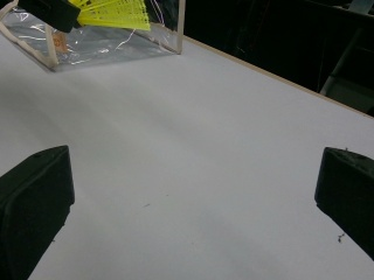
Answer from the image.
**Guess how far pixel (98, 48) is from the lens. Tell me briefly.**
Depth: 0.418 metres.

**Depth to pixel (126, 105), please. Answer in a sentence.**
The camera is 0.292 metres from pixel (126, 105).

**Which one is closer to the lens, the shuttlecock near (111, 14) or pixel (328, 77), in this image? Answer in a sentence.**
It's the shuttlecock near (111, 14).

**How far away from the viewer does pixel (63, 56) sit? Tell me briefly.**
About 0.345 metres from the camera.

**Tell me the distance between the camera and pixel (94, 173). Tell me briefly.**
About 0.198 metres.

